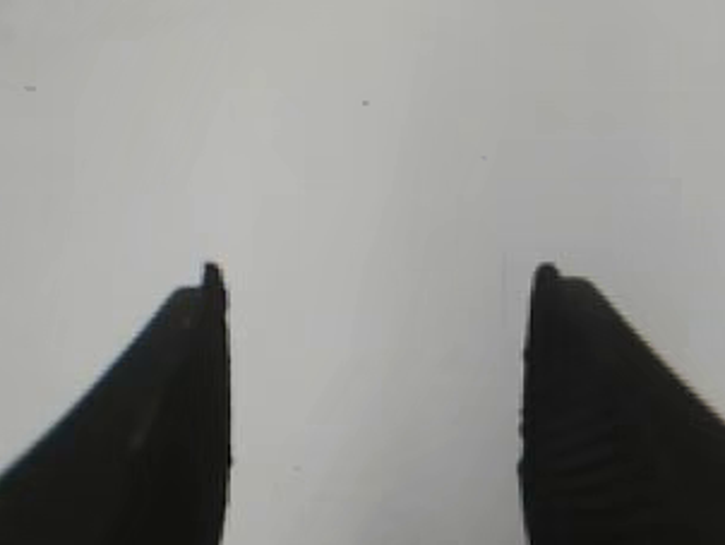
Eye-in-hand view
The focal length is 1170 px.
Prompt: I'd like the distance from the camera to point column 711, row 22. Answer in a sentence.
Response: The z-distance from the camera to point column 711, row 22 is 0.414 metres.

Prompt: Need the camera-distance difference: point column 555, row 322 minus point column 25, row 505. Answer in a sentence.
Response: The distance from the camera to point column 555, row 322 exceeds that to point column 25, row 505 by 0.026 metres.

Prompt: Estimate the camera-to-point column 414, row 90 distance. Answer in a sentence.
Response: The depth of point column 414, row 90 is 0.403 metres.

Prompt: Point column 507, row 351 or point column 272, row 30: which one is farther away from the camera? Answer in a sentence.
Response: As for point column 507, row 351 and point column 272, row 30, the farther away is point column 272, row 30.

